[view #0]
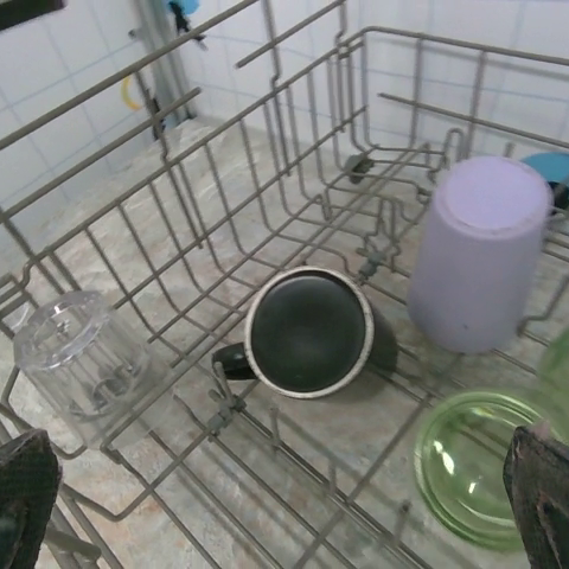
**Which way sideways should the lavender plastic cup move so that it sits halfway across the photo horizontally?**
left

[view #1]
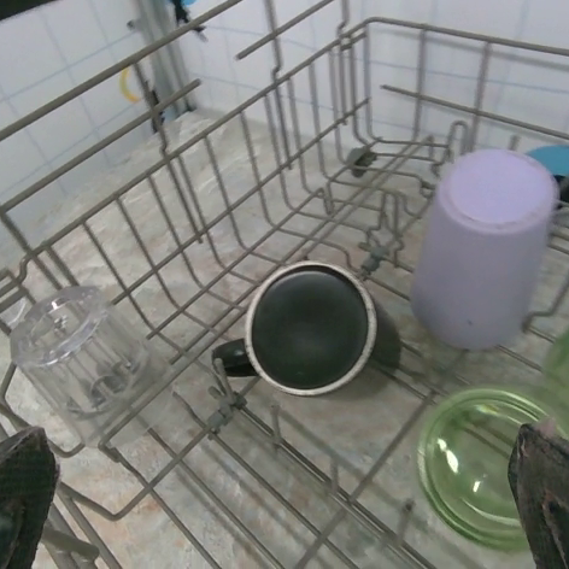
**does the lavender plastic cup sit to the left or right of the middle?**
right

